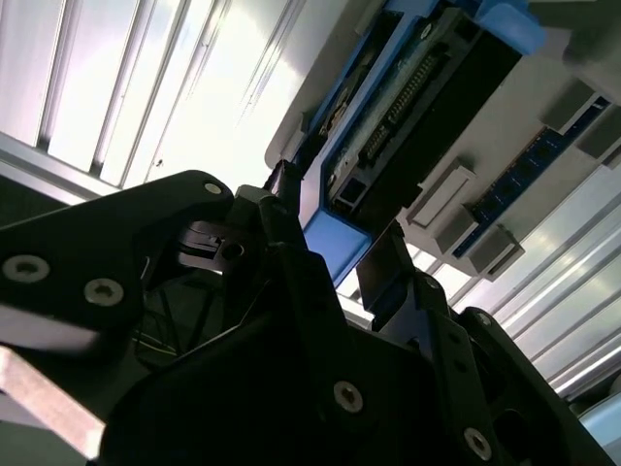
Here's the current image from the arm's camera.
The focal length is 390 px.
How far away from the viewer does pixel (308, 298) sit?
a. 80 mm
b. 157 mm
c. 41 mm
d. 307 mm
a.
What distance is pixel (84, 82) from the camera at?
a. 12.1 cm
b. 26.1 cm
b.
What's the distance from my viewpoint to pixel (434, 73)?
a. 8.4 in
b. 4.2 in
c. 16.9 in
b.
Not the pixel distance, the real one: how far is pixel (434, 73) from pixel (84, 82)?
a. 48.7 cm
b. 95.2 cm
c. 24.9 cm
c.
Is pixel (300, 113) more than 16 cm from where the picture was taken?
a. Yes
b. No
a.
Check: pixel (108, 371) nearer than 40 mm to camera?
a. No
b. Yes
a.
